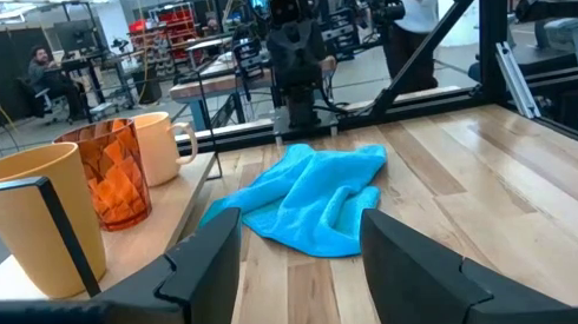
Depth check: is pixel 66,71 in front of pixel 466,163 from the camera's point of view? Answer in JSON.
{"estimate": false}
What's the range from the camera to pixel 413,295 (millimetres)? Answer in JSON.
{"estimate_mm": 74}
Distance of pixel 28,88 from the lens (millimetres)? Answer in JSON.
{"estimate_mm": 4150}
